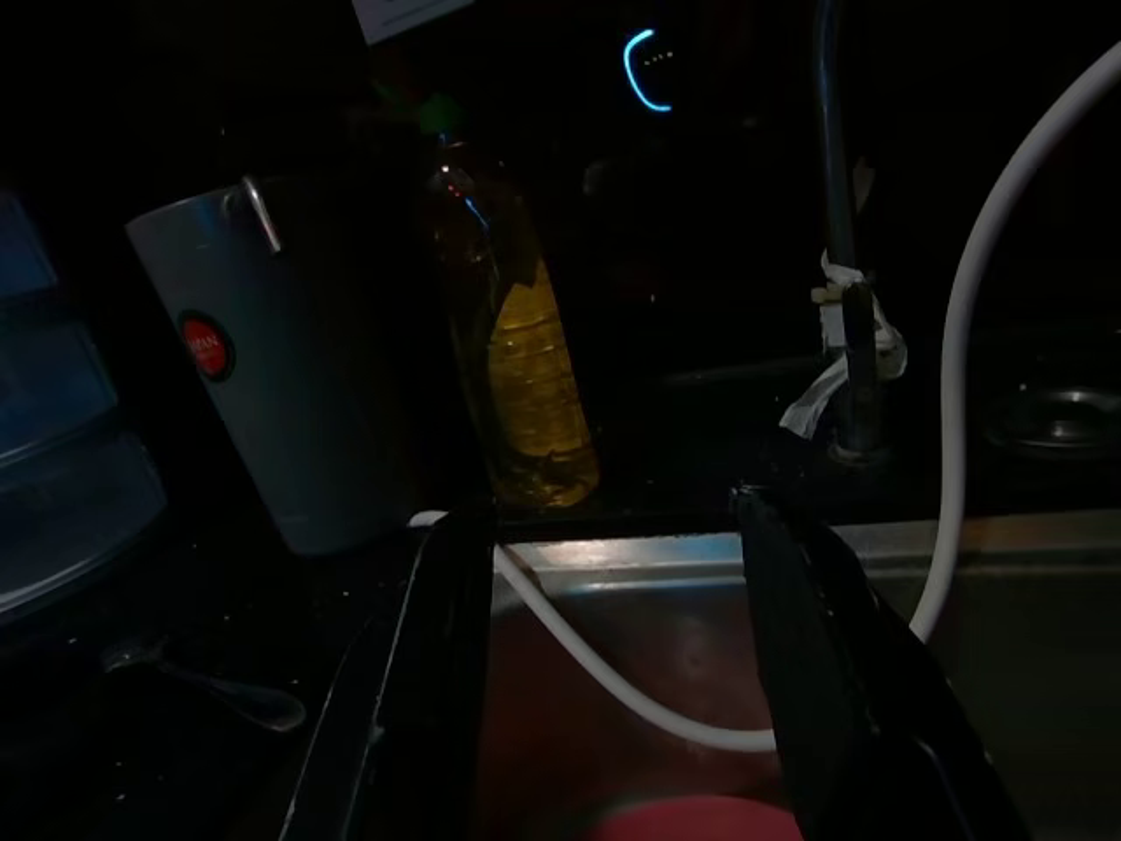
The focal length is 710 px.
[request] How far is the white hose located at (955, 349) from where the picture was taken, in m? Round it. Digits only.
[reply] 0.32
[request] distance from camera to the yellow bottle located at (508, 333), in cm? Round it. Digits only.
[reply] 44
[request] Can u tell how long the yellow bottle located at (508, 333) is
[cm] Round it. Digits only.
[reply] 23
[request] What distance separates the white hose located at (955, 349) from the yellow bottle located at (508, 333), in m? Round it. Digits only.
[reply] 0.24
